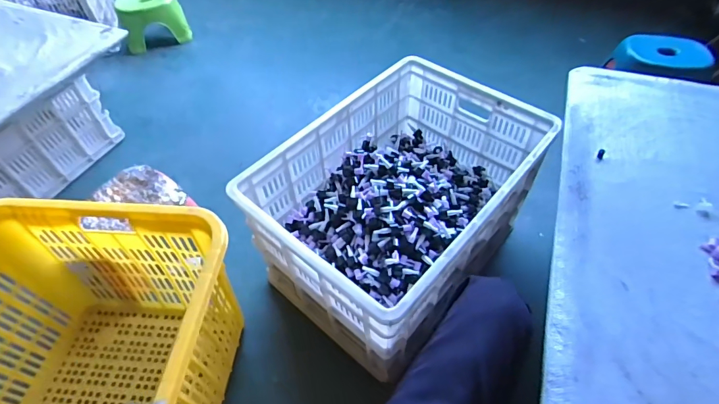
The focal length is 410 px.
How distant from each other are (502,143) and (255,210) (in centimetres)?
76.9

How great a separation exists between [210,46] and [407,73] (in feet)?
4.52

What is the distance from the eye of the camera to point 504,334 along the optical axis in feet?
1.95

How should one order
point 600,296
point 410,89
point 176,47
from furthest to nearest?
point 176,47 > point 410,89 > point 600,296

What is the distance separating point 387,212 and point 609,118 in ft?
2.12

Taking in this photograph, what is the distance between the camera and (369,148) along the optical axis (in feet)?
4.02

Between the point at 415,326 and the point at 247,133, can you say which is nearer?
the point at 415,326

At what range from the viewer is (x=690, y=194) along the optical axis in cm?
90.0

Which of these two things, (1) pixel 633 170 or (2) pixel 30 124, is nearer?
(1) pixel 633 170

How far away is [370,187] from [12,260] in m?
0.87

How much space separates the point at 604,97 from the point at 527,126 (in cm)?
23.5

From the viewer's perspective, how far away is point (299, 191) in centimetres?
111.6

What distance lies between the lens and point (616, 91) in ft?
3.78

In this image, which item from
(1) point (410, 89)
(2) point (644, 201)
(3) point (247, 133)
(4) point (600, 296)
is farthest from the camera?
(3) point (247, 133)

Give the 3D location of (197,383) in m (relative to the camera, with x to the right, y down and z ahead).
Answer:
(-0.309, 0.346, 0.775)

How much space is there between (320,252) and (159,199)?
1.564 feet

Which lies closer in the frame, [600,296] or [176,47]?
[600,296]

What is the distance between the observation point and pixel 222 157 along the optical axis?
1614 mm

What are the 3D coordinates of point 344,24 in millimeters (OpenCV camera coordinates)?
(-91, -1039, 2387)

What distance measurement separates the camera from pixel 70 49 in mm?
1265

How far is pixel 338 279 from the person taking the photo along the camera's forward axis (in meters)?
0.76

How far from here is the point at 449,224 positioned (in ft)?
3.46

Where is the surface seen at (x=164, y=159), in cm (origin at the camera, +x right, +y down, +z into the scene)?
(-75.7, -16.5, 158.8)
